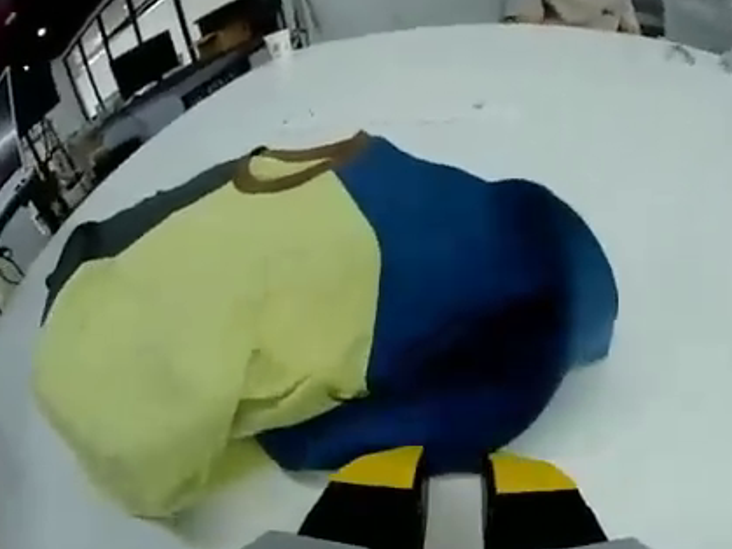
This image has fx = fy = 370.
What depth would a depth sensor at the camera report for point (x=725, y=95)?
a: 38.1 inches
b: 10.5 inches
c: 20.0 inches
b
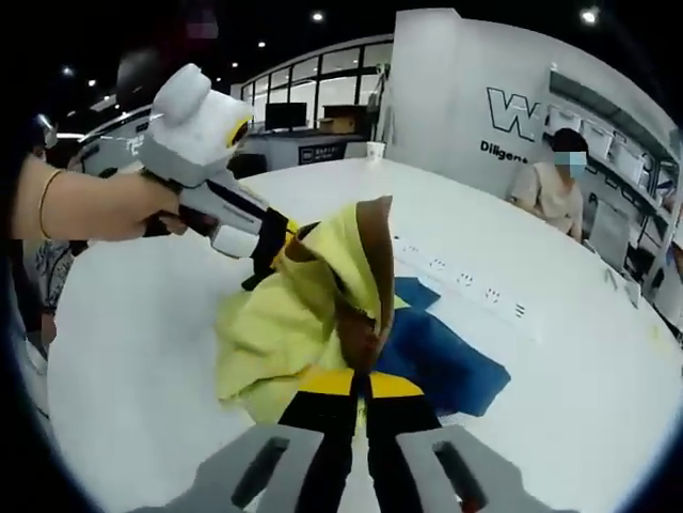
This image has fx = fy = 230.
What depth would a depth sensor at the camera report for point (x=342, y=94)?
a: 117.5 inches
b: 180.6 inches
a
